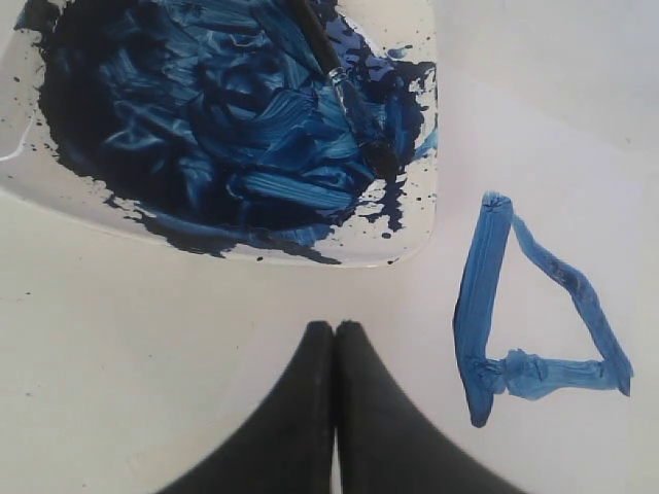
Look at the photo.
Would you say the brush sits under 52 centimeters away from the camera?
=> yes
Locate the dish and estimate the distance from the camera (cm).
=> (412, 212), 28.6 centimeters
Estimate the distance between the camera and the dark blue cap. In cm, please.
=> not in view
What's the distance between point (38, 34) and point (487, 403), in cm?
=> 31.6
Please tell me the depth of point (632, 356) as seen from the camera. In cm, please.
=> 30.3
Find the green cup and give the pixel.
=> not visible
